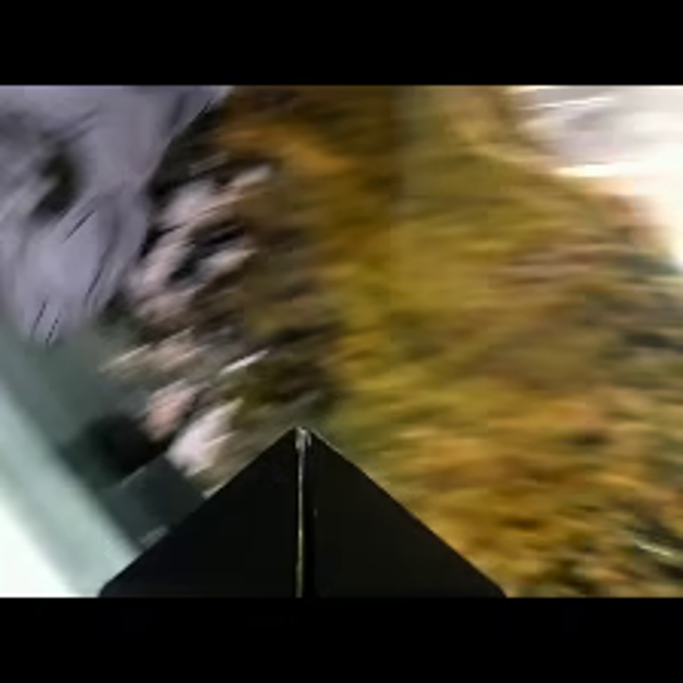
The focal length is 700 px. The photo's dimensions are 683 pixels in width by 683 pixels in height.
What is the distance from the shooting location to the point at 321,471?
5.61 inches

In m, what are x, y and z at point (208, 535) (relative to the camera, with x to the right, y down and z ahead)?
(-0.014, 0.025, 0.111)

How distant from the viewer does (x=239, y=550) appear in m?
0.11

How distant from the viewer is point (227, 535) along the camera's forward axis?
112 mm

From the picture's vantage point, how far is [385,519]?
0.400ft

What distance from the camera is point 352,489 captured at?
135 millimetres

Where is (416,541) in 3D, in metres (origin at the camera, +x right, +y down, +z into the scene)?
(0.020, 0.027, 0.116)

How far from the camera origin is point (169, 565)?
0.10 meters

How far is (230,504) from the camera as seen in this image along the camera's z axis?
0.12 m

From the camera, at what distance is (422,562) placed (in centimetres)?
10.8

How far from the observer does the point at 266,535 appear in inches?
4.44

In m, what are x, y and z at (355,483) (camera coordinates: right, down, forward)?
(0.012, 0.021, 0.138)
